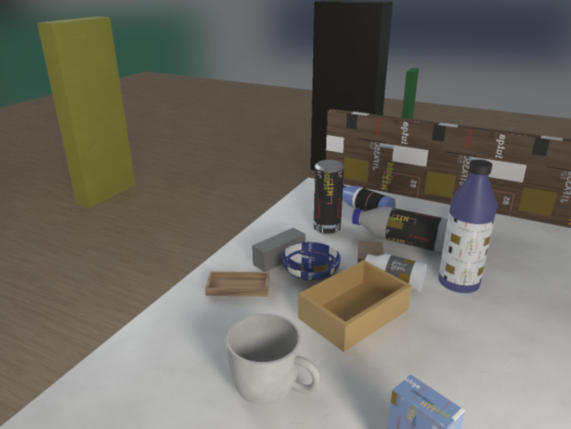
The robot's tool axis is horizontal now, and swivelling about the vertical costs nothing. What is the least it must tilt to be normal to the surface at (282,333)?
2 degrees.
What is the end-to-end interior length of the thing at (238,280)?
3.5 inches.
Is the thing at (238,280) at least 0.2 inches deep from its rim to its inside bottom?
Yes.
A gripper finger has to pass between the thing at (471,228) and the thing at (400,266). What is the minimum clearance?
1.0 inches.
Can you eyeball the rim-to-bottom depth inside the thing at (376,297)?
1.5 inches.
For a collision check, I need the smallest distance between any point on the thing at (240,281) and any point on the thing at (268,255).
0.6 inches.
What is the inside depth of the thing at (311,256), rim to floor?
1.1 inches.
